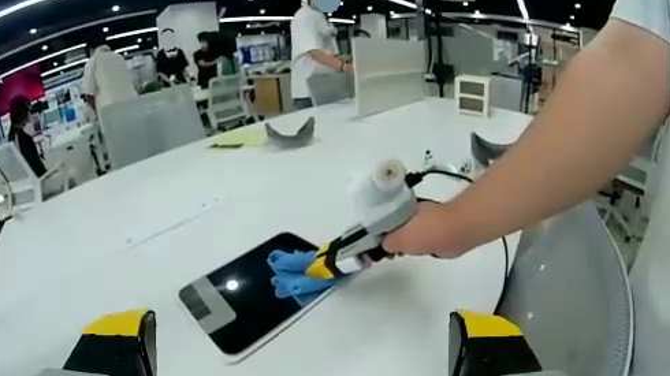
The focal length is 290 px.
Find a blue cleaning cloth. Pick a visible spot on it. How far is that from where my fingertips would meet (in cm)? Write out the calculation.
Where the fingertips would meet: pixel (290, 299), depth ≈ 12.4 cm
Blue cleaning cloth: pixel (293, 282), depth ≈ 39.9 cm
Ahead = object depth - fingertip depth = 39.9 - 12.4 = 27.5 cm
Right of the fingertips ≈ -0.2 cm
Down from the fingertips ≈ 8.4 cm
Straight-line distance = sqrt(ahead^2 + right^2 + down^2) = sqrt(27.5^2 + (-0.2)^2 + 8.4^2) = 28.8 cm
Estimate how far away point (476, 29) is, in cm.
475.9
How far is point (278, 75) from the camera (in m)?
4.517
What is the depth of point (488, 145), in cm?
68.2
